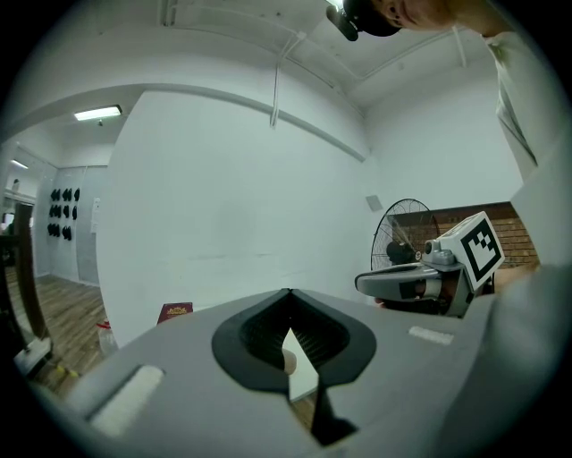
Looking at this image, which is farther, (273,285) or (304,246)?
(304,246)

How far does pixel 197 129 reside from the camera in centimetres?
59.8

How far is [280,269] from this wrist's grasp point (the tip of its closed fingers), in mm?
758

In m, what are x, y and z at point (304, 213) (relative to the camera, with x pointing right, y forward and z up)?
(0.121, 0.950, 0.101)

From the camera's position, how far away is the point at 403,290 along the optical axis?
0.111 m

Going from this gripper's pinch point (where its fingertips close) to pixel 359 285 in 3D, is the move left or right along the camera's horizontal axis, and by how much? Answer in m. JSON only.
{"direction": "right", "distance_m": 0.087}

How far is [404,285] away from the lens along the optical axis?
0.364 ft

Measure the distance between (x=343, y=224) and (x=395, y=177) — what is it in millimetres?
908

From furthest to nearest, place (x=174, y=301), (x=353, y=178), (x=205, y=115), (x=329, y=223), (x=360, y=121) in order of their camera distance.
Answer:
(x=360, y=121), (x=353, y=178), (x=329, y=223), (x=205, y=115), (x=174, y=301)

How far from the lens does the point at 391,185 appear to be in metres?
1.288

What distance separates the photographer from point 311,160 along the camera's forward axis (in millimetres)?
1014

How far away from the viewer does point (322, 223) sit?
3.388 ft

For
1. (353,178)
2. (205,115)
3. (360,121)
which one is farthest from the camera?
(360,121)

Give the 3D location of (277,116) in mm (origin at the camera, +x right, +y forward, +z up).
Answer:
(-73, 843, 831)

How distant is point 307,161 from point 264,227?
62.2 centimetres

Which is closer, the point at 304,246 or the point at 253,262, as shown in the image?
the point at 253,262

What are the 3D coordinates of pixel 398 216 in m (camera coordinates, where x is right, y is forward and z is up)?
(1.252, 1.271, 0.129)

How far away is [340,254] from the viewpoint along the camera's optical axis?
1124mm

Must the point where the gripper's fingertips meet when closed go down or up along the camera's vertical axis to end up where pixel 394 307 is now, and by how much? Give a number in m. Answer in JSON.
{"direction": "down", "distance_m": 0.047}

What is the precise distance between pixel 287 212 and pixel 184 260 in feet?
2.156

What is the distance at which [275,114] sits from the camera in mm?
824

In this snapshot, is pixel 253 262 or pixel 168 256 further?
pixel 253 262

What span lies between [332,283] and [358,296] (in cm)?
51.7

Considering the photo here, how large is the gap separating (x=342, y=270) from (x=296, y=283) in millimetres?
505

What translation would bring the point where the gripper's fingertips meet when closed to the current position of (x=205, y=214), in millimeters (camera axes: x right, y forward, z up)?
(-434, 525, 122)

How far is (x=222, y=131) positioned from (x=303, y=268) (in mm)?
1049

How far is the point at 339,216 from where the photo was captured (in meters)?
1.141
